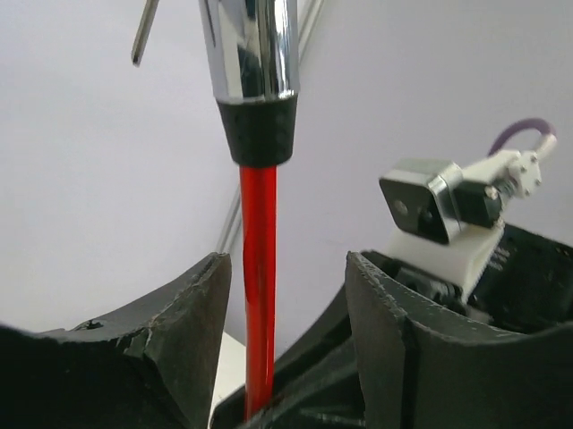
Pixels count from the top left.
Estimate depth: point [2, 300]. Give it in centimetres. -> Around 45.5 centimetres.
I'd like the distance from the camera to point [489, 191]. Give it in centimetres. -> Around 16.5 centimetres.
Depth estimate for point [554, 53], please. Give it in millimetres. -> Around 553 millimetres.
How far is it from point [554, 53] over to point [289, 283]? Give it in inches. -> Around 24.5 inches.
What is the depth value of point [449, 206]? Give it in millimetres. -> Around 177 millimetres.
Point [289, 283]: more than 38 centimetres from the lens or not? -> Yep.
